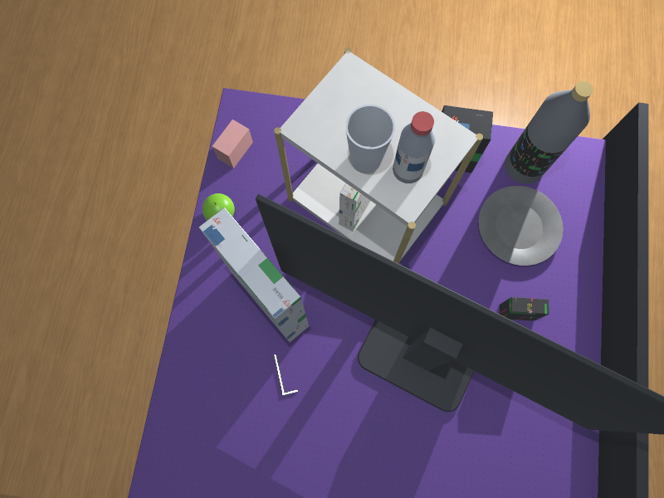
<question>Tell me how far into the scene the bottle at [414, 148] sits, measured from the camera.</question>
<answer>approximately 31.5 inches</answer>
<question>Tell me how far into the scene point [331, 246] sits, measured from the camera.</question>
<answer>approximately 29.1 inches</answer>
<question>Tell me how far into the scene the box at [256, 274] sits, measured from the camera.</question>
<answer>approximately 34.4 inches</answer>
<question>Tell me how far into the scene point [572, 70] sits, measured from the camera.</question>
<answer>approximately 86.2 inches</answer>
